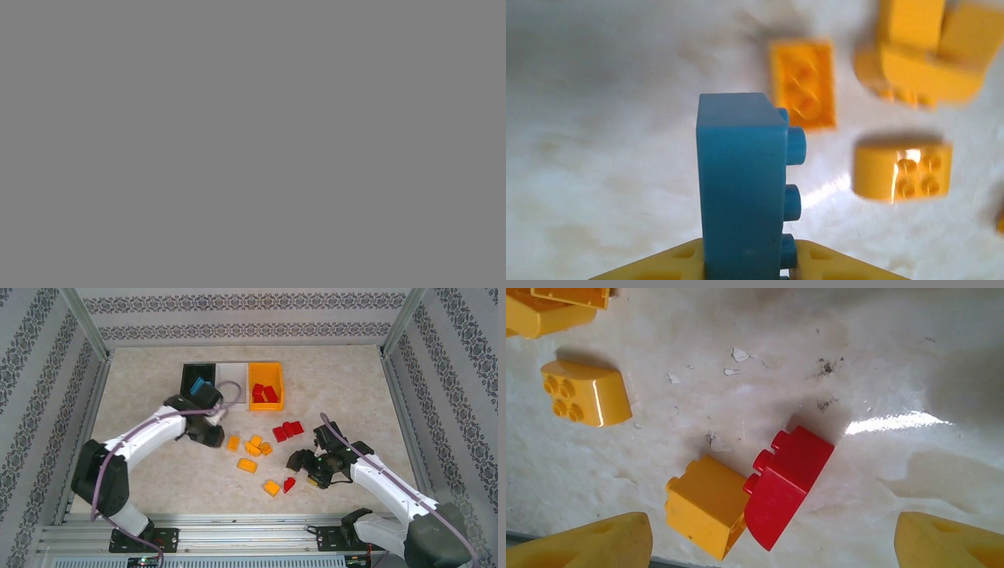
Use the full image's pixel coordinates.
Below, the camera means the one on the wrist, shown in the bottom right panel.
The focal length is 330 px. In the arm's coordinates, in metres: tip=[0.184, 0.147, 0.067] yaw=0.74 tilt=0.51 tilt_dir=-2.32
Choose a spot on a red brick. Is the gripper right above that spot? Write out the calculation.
Red brick: pixel (786, 483)
Where the gripper would land: (840, 429)
Offset right in the picture: about -0.010 m
Offset up in the picture: about -0.009 m
Picture right, in the arm's axes = (cos(yaw), sin(yaw)) = (cos(0.74), sin(0.74)) = (0.738, 0.674)
Picture up, in the arm's axes = (-sin(yaw), cos(yaw)) = (-0.674, 0.738)
Move = offset right * picture right + offset up * picture up = -0.010 * (0.738, 0.674) + (-0.009) * (-0.674, 0.738) = (-0.001, -0.013) m
New position = tip + move = (0.184, 0.147) + (-0.001, -0.013) = (0.183, 0.134) m
Distance to move = sqrt((-0.001)^2 + (-0.013)^2) = 0.013 m
Lined up (within 0.02 m)? 0.013 < 0.02, so yes
